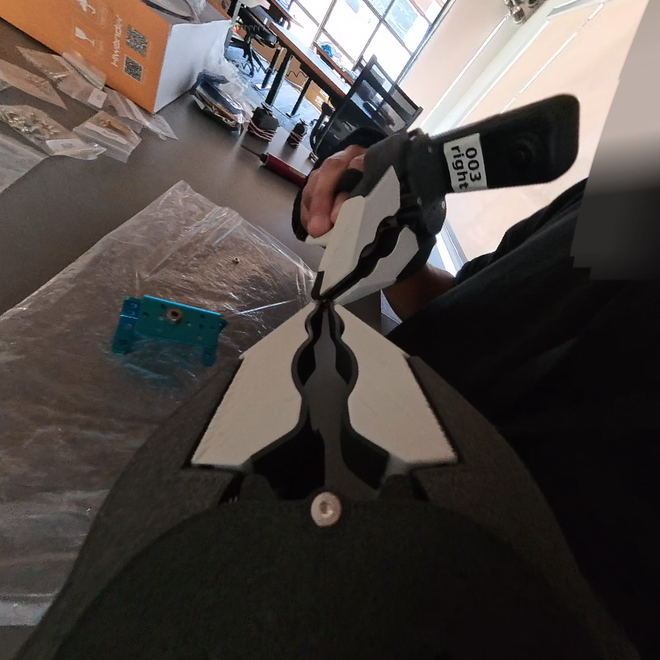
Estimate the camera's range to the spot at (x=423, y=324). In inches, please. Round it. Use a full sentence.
The z-distance from the camera to the spot at (x=423, y=324) is 13 in.

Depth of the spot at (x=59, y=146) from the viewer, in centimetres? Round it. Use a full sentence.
From the lens, the spot at (x=59, y=146) is about 22 cm away.

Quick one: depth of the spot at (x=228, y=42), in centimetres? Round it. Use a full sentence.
In this image, the depth of the spot at (x=228, y=42) is roughly 50 cm.

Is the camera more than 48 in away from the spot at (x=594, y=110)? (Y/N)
Y

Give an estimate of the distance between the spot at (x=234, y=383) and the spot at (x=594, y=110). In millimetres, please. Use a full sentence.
Between the spot at (x=234, y=383) and the spot at (x=594, y=110), the distance is 3593 mm.

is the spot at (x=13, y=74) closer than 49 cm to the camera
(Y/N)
Y

